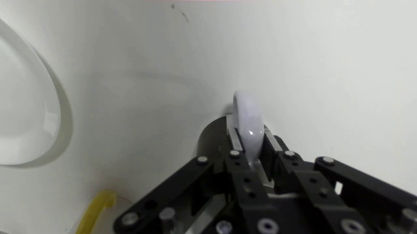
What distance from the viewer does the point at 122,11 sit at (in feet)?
0.640

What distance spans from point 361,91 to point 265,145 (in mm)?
139

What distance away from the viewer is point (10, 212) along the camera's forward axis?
0.330 m

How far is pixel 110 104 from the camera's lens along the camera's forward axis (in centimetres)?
23.9

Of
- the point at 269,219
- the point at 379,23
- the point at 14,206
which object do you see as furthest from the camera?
the point at 14,206

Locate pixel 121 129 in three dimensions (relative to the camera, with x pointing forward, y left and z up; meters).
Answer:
(0.252, 0.095, -0.014)

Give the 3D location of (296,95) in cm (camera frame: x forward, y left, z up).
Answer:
(22.4, -9.1, 2.2)

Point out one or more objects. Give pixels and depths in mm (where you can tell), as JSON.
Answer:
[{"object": "white plate", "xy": [25, 97], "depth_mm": 235}, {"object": "dark mug", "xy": [210, 137]}]

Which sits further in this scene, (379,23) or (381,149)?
(381,149)

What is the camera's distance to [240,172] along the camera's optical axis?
0.101 m

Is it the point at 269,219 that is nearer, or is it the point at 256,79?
the point at 269,219

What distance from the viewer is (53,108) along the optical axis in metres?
0.231

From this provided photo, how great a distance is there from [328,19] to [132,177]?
274 millimetres

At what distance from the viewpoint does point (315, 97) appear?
0.735ft

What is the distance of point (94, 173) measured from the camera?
0.286 metres

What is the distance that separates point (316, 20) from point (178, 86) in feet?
0.452

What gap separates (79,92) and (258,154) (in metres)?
0.192

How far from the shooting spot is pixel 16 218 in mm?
337
